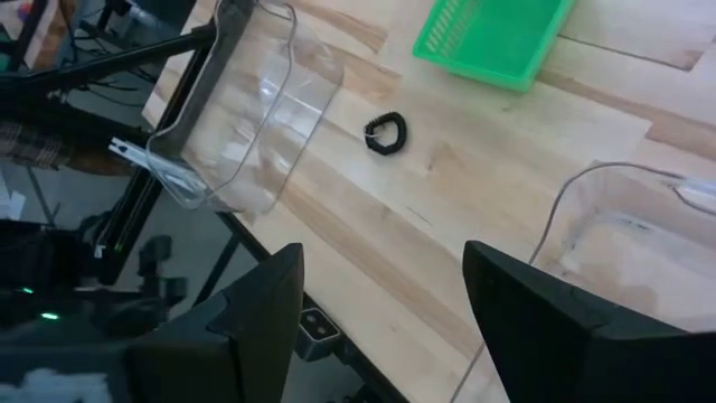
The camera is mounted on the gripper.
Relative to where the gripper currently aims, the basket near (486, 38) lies 0.118 metres right and 0.078 metres up.
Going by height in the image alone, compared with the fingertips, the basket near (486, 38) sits higher.
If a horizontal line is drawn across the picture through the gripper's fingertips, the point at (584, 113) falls above it.
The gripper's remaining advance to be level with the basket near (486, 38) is 0.298 metres.
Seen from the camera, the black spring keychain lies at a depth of 0.400 metres.
